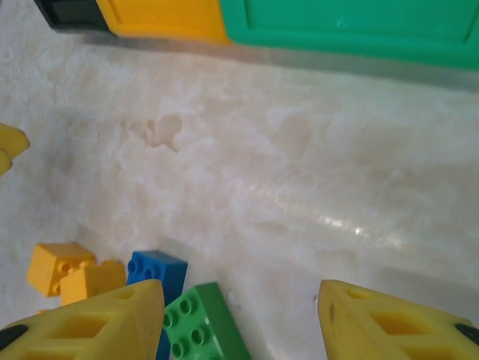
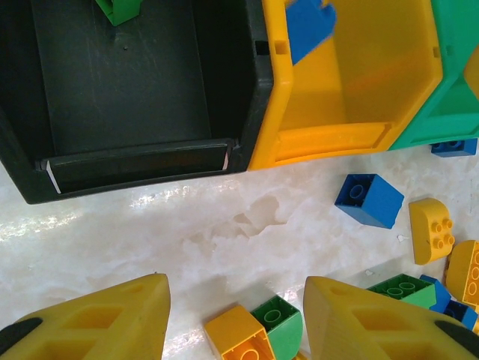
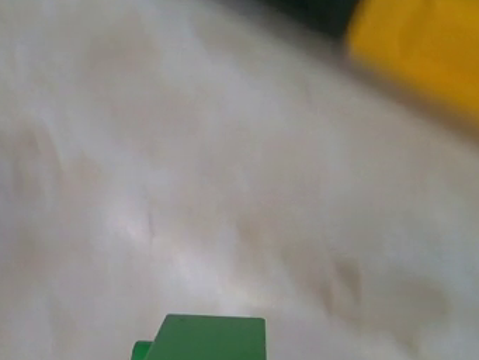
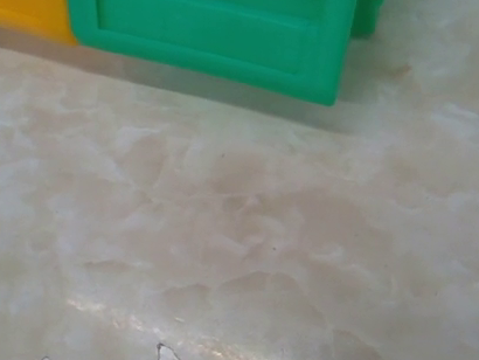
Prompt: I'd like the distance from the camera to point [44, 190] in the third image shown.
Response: Roughly 8.3 inches from the viewpoint.

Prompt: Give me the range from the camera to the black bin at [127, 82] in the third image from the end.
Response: 7.4 inches.

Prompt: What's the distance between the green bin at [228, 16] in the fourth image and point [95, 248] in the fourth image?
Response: About 4.4 inches.

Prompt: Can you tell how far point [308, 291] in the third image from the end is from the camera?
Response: That's 3.5 inches.

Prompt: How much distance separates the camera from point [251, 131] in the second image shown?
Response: I'd estimate 6.3 inches.

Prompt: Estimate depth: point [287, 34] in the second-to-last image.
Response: I'd say 8.4 inches.

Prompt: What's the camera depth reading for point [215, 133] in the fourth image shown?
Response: Its depth is about 8.3 inches.

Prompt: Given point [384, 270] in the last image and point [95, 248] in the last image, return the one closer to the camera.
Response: Closer: point [384, 270] in the last image

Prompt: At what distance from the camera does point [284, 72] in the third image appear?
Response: Approximately 8.3 inches.

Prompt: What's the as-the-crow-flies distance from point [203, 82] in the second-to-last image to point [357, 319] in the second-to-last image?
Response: 4.1 inches or so.

